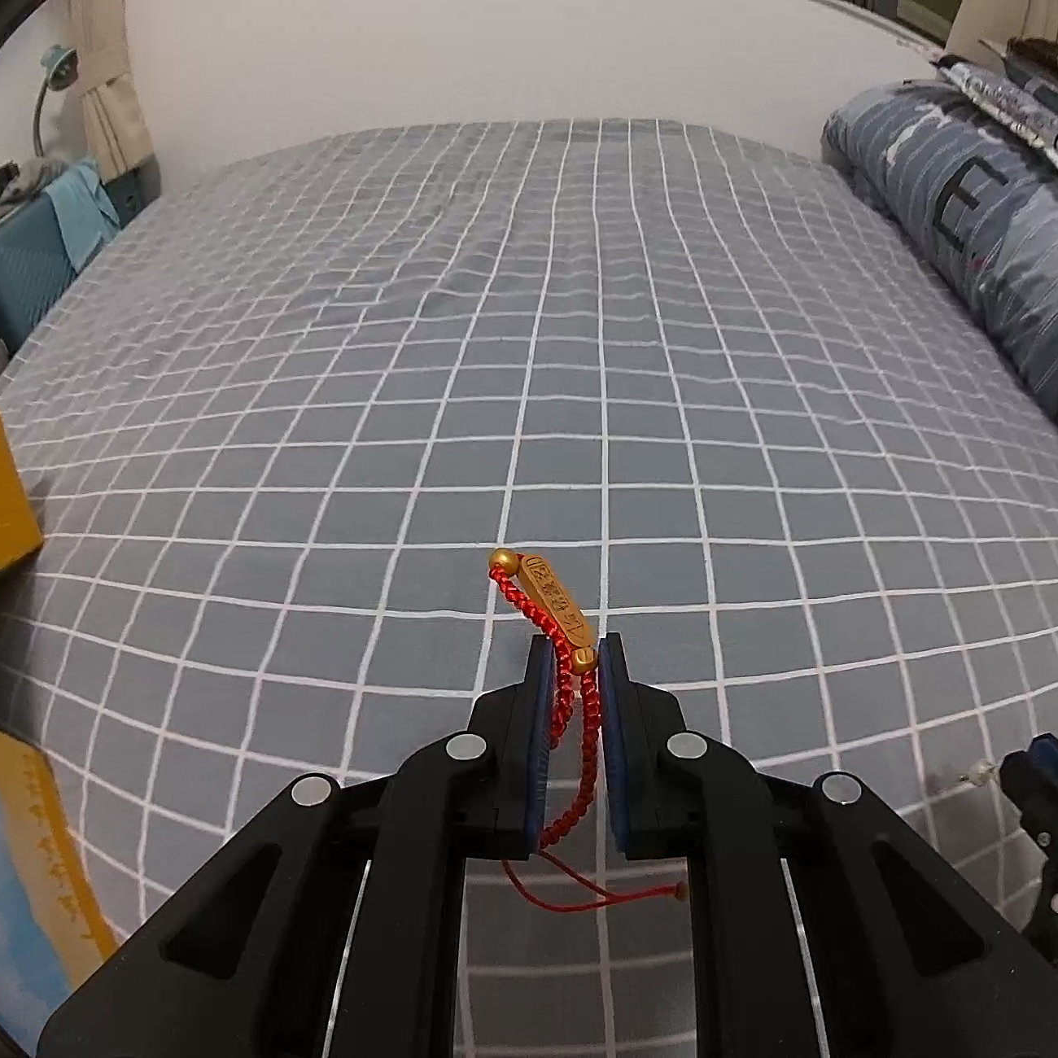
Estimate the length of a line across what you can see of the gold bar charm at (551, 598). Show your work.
Real size ≈ 2.9 cm
Opposite edges: (520, 555), (586, 646)
Size in the image = √((586 - 520)² + (646 - 555)²) = 112 px
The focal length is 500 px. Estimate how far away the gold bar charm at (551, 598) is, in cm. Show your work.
Depth = focal length × real size / size in the image = 500 × 2.9 / 112 = 12.9 cm
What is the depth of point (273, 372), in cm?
31.5
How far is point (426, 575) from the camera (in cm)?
21.9
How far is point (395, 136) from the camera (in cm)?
61.7
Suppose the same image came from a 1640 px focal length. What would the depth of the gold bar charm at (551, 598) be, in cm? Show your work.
Depth = focal length × real size / size in the image = 1640 × 2.9 / 112 = 42.5 cm
